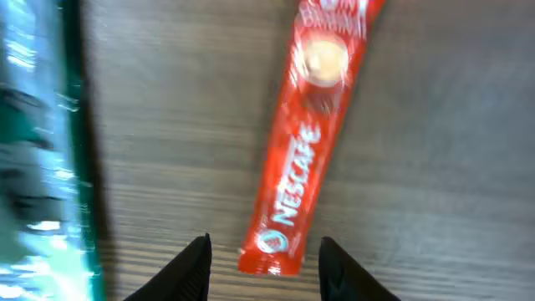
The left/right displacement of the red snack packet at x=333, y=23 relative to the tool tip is one inch right.
